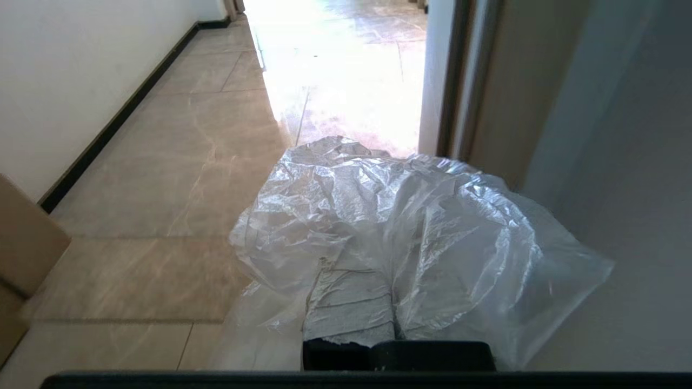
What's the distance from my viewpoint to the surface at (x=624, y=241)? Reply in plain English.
The picture puts the surface at (x=624, y=241) at a depth of 35.8 cm.

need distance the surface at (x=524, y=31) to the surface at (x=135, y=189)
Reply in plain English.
The actual distance between the surface at (x=524, y=31) and the surface at (x=135, y=189) is close to 120.9 cm.

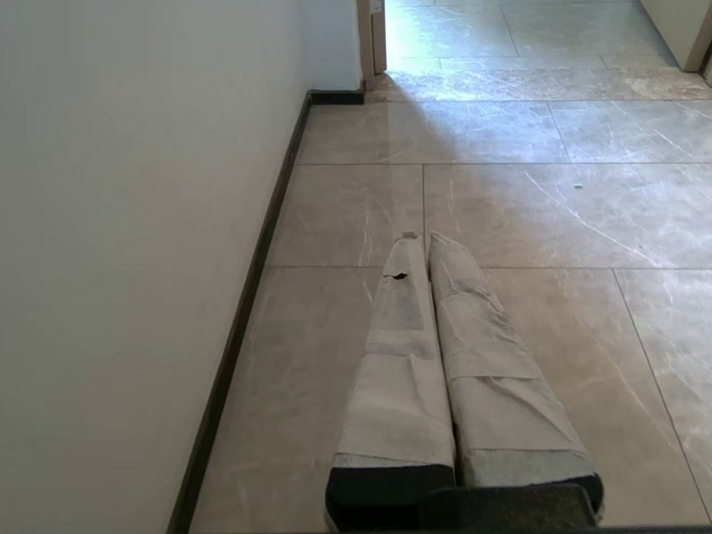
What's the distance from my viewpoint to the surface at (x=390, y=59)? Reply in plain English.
The picture puts the surface at (x=390, y=59) at a depth of 192.6 cm.

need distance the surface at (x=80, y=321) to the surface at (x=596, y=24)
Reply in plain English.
The actual distance between the surface at (x=80, y=321) and the surface at (x=596, y=24) is close to 229.5 cm.

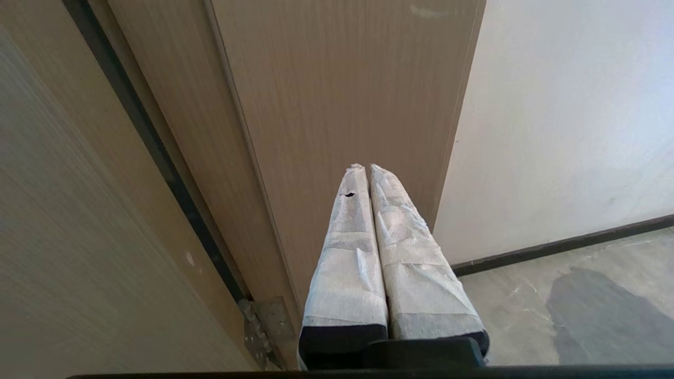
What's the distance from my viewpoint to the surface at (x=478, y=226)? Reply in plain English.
The picture puts the surface at (x=478, y=226) at a depth of 74.6 cm.

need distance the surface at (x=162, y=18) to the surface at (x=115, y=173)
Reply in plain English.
The actual distance between the surface at (x=162, y=18) and the surface at (x=115, y=173) is close to 10.9 cm.

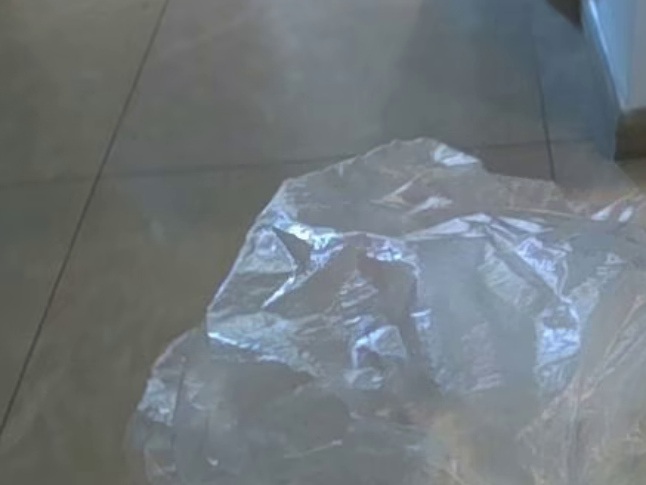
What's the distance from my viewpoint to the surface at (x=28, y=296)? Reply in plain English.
The picture puts the surface at (x=28, y=296) at a depth of 120.1 cm.

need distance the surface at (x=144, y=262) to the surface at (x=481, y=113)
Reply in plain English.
The actual distance between the surface at (x=144, y=262) and the surface at (x=481, y=113) is close to 49.5 cm.

